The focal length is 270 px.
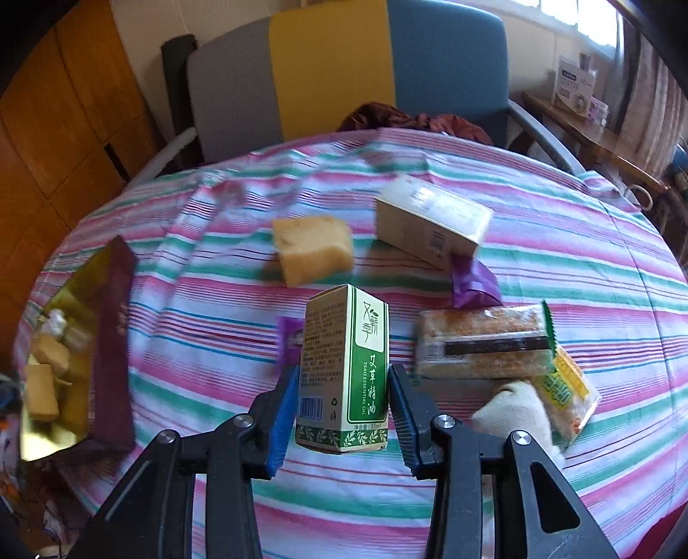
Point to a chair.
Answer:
(336,69)

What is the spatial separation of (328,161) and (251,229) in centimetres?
16.0

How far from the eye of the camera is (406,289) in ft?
0.732

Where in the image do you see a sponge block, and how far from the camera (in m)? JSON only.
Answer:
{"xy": [313, 249], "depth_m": 0.215}

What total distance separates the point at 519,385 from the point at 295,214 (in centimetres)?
26.6

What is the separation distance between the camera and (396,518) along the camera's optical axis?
0.125 meters

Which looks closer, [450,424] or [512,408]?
[450,424]

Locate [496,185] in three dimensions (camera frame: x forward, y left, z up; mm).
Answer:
(286, -205, 153)

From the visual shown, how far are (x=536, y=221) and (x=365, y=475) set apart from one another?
0.325 m

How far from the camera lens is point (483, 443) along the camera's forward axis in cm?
6.9

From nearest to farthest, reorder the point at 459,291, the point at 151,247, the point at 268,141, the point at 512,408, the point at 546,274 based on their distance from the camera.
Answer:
1. the point at 512,408
2. the point at 459,291
3. the point at 546,274
4. the point at 151,247
5. the point at 268,141

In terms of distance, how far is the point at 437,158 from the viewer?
31.0 cm

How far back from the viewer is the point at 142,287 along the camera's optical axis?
259 millimetres

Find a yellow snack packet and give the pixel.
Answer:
(567,391)

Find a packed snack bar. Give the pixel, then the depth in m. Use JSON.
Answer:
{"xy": [481, 344], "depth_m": 0.156}

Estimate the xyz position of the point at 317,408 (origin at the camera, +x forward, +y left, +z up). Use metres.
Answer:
(0.100, 0.010, -0.044)

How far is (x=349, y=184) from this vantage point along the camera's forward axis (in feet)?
1.012

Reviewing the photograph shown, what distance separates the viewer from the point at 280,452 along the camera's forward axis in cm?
7.3

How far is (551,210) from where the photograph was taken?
0.848ft

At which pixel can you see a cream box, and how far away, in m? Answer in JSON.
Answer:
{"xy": [434, 224], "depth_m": 0.195}

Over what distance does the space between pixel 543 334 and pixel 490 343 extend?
0.040 meters

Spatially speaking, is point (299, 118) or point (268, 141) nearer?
point (299, 118)
